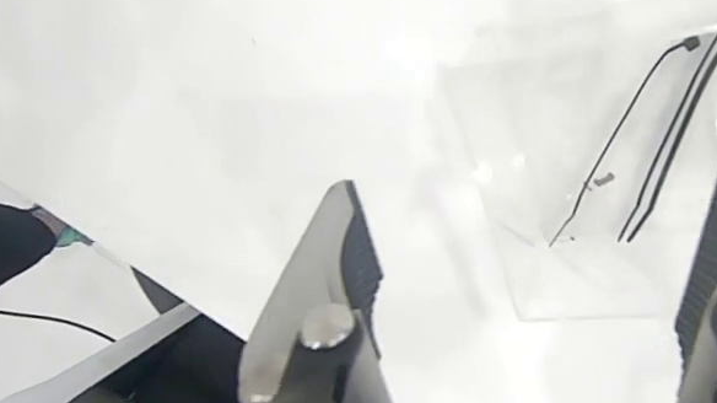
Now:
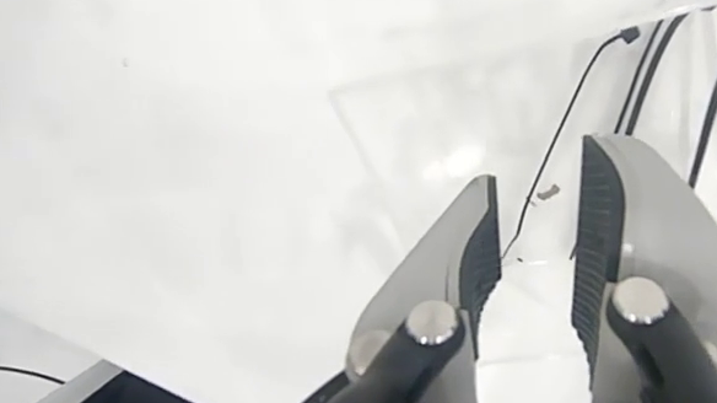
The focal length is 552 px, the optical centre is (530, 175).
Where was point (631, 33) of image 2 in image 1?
[692, 42]
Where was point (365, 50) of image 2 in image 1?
[456, 42]
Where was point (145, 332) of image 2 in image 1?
[228, 281]
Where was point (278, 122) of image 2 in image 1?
[372, 99]
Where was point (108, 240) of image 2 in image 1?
[211, 194]
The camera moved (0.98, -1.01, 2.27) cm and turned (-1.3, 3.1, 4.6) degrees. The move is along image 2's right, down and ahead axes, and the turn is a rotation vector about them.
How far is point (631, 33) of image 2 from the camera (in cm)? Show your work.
Match in image 1: (692, 42)
Lens distortion: small
Without the rotation = (692, 42) rotated by (1.3, -3.1, -4.6) degrees = (649, 19)
Shift in x = 649 - 631 = 18 px
Pixels from centre = 649 - 530 = 119 px
Depth = (focal length × move right - pixels from centre × move ahead) / shift = (552 × 0.98 - 119 × 2.27) / 18 = (540.96 - 270.13) / 18 = 270.83 / 18 = 15.0 cm
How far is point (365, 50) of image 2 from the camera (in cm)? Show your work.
Match in image 1: (456, 42)
Lens distortion: small
Without the rotation = (456, 42) rotated by (1.3, -3.1, -4.6) degrees = (414, 35)
Shift in x = 414 - 365 = 49 px
Pixels from centre = 414 - 530 = -116 px
Depth = (focal length × move right - pixels from centre × move ahead) / shift = (552 × 0.98 - (-116) × 2.27) / 49 = (540.96 - (-263.32)) / 49 = 804.28 / 49 = 16.4 cm
